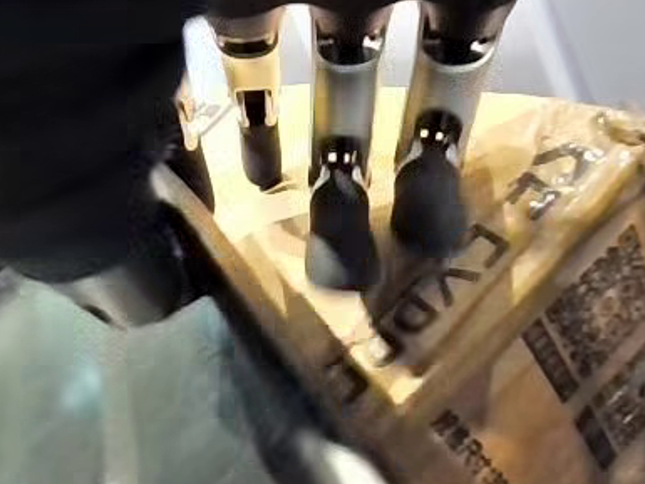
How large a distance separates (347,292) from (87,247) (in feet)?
0.19

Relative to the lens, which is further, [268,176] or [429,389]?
[268,176]

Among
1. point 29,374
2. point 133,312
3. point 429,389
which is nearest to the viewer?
point 133,312

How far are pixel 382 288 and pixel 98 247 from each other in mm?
68

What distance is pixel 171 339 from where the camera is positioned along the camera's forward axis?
169mm

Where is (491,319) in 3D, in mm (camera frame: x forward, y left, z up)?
(122, -39, -18)

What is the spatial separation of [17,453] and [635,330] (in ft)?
0.65

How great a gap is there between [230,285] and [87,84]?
0.05 metres

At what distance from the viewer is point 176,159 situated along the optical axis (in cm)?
13.2

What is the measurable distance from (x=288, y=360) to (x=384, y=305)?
0.134 ft

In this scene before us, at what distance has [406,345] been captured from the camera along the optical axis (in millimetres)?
118

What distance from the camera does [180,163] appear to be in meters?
0.13

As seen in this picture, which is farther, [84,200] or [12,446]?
[12,446]

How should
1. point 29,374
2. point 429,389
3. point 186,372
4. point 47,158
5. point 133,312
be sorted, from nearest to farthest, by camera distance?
point 47,158 < point 133,312 < point 429,389 < point 186,372 < point 29,374

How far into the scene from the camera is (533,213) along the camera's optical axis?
131mm

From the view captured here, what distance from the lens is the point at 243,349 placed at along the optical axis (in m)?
0.09

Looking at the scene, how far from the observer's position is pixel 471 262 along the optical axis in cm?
12.5

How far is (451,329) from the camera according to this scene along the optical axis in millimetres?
120

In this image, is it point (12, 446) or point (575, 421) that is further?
point (12, 446)

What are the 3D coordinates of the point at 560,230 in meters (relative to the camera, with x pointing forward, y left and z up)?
(0.128, -0.057, 0.003)

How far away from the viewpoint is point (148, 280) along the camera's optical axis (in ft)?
0.28

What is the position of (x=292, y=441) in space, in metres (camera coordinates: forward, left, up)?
(0.077, 0.005, -0.030)

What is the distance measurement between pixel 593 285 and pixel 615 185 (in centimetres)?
2.5
